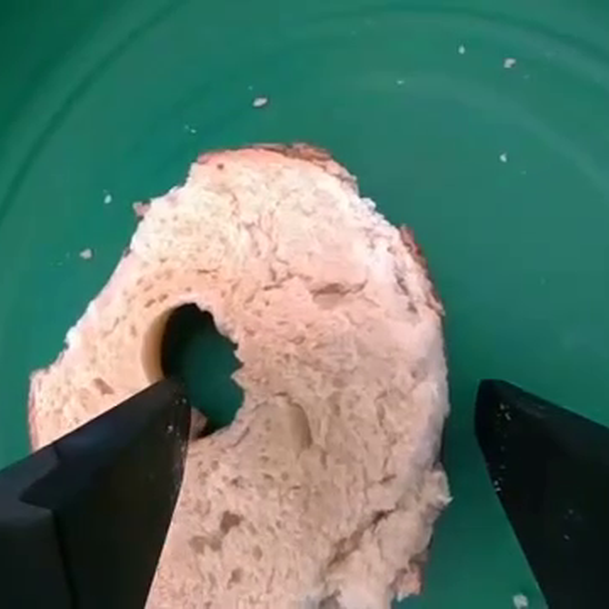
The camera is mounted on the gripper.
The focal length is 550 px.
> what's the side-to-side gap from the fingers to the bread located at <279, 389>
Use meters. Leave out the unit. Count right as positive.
-0.012
